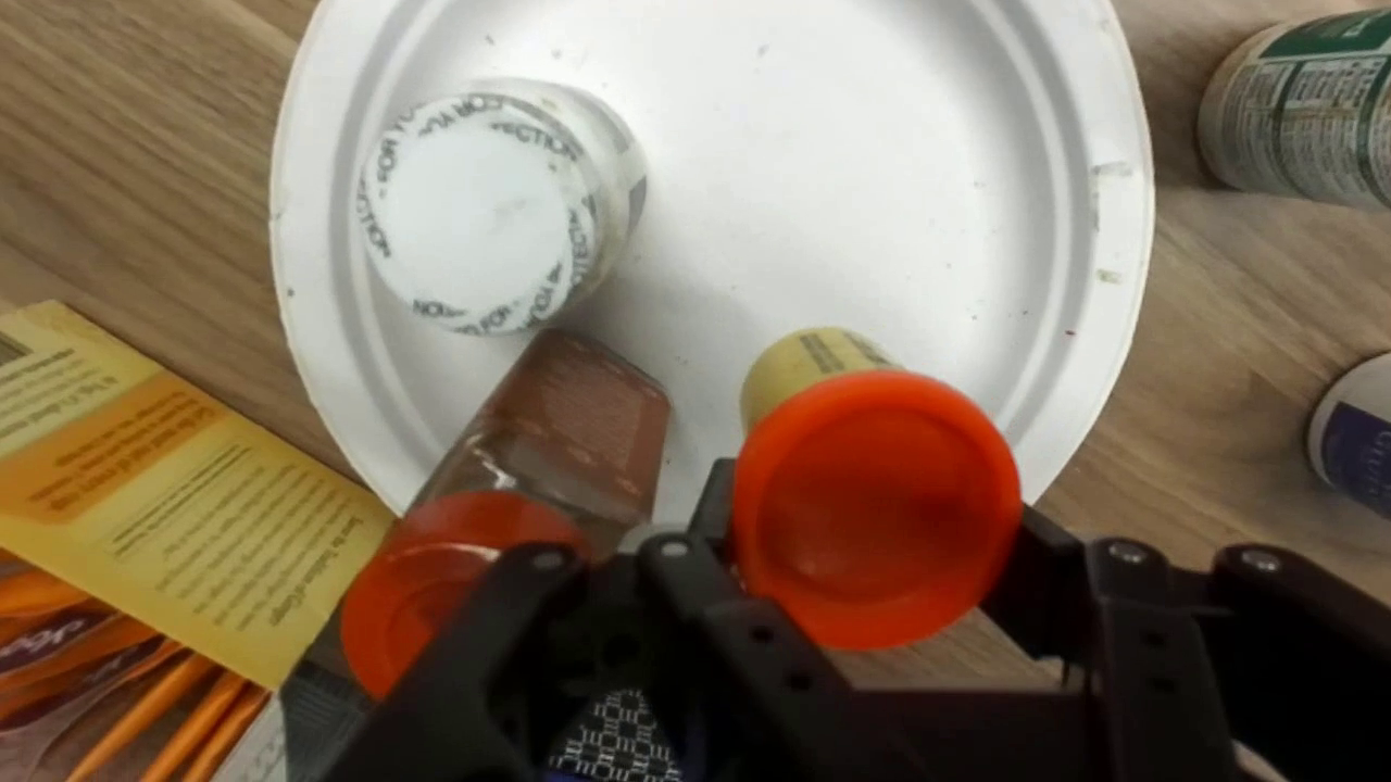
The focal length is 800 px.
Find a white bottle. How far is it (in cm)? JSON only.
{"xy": [478, 217], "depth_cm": 13.1}
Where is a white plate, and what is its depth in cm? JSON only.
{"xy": [827, 194], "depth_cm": 21.3}
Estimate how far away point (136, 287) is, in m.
0.221
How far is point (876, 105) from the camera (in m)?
0.204
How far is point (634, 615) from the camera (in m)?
0.115
